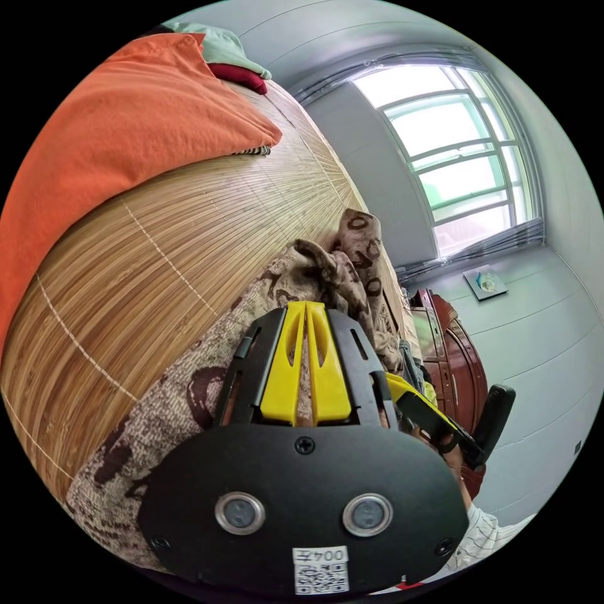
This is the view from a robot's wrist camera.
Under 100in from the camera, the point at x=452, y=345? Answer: yep
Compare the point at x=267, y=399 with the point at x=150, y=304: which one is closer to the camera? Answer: Of the point at x=150, y=304 and the point at x=267, y=399, the one nearer the lens is the point at x=267, y=399.
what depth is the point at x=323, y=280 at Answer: The point at x=323, y=280 lies at roughly 10.4in from the camera.
